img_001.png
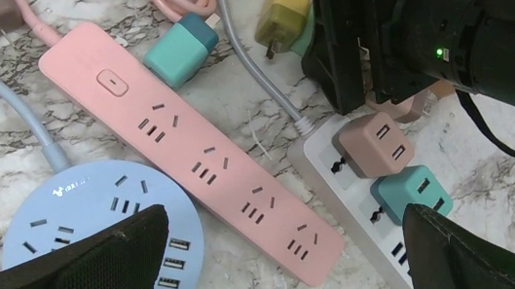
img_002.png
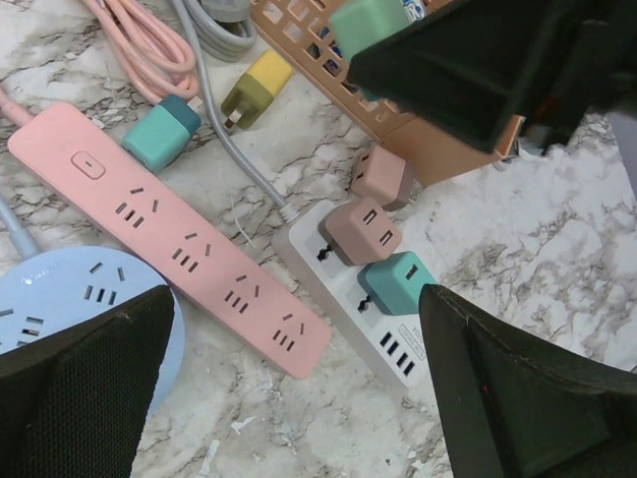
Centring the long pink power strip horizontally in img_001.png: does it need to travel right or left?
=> right
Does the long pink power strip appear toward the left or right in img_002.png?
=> left
